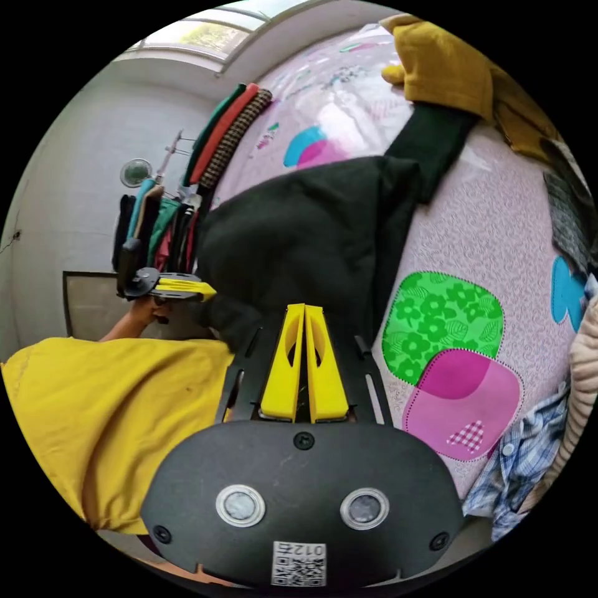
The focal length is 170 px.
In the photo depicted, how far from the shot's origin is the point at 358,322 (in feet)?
0.569

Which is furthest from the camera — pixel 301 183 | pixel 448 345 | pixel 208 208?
pixel 208 208

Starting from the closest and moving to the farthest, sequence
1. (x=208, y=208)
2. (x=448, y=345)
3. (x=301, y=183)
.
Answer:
(x=448, y=345), (x=301, y=183), (x=208, y=208)

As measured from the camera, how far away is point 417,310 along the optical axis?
16.8 cm

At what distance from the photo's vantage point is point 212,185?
2.276 ft

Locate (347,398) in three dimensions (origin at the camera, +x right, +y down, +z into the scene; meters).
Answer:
(0.020, 0.037, 0.061)

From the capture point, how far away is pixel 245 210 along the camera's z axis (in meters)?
0.309

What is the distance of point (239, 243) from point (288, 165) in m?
0.242

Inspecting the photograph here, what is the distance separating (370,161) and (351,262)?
13.9 cm

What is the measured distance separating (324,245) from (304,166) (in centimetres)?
24.4

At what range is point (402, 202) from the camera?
0.163 meters

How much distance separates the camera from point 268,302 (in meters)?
0.252

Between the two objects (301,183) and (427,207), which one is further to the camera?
(301,183)

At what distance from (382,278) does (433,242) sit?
0.261 ft

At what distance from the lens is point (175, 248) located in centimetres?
71.4

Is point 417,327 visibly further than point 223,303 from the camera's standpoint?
No

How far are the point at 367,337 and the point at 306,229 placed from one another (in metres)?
0.155

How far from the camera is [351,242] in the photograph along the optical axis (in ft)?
0.604

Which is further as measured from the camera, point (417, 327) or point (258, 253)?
point (258, 253)

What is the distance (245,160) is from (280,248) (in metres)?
0.573

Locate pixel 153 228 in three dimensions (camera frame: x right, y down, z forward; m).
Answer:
(-0.693, -0.361, 0.607)

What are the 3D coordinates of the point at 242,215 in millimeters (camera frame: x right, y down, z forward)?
(-111, -174, 308)

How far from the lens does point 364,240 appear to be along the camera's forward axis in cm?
17.6
